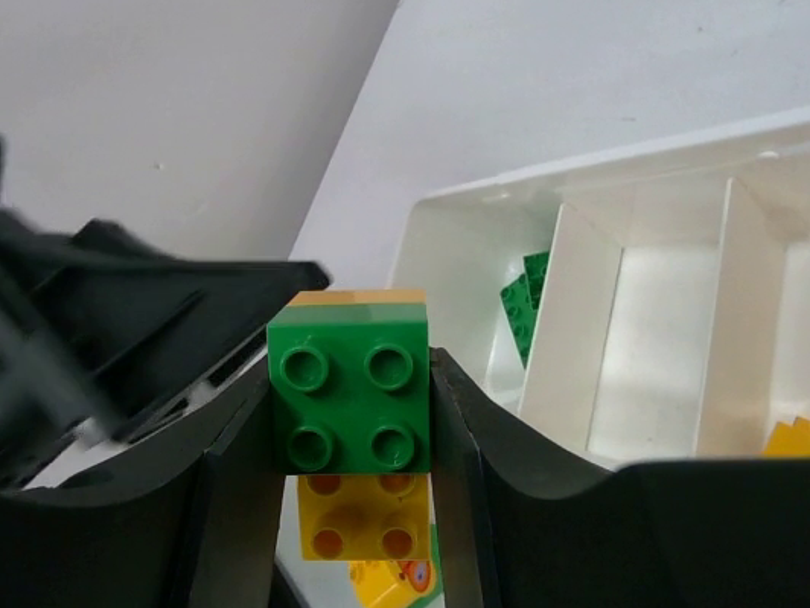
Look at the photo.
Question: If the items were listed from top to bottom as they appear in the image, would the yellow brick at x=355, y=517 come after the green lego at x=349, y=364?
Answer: yes

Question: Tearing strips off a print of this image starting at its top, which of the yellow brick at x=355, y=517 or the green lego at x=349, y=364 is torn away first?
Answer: the green lego

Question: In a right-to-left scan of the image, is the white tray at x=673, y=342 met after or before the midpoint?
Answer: before

